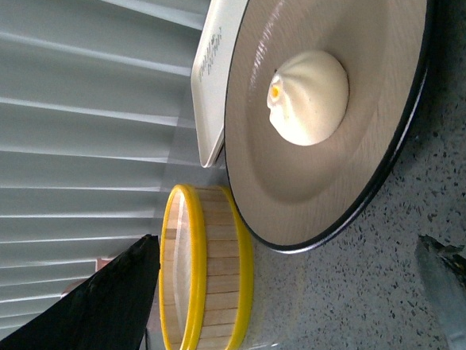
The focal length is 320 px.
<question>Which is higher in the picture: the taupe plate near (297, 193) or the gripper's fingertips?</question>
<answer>the taupe plate near (297, 193)</answer>
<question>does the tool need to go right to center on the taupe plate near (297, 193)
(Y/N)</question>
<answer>Y</answer>
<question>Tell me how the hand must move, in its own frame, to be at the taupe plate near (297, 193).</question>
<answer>right by 2.0 centimeters / down by 4.8 centimeters / forward by 10.0 centimeters</answer>
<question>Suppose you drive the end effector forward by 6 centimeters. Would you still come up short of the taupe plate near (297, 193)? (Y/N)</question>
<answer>Y</answer>
